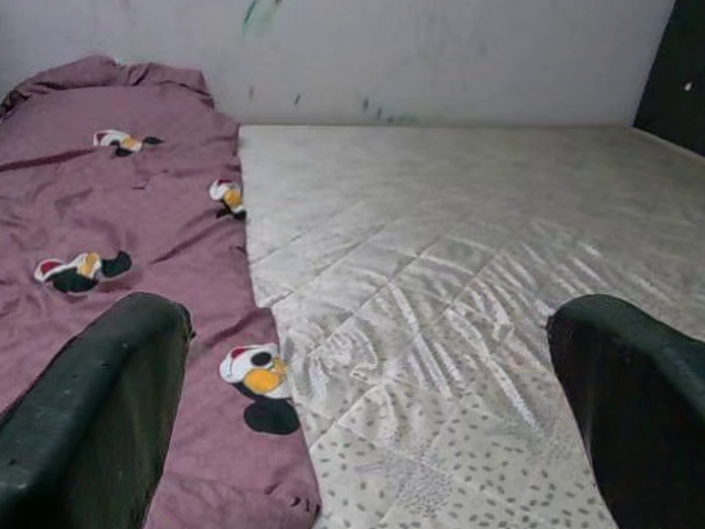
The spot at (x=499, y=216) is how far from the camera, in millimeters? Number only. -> 1078
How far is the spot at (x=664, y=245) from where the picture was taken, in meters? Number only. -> 1.03
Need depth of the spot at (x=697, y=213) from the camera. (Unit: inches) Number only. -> 47
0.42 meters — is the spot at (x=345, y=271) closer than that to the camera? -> nope
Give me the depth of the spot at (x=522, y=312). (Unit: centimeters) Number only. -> 79
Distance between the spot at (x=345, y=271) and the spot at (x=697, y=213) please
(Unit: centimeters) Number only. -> 81
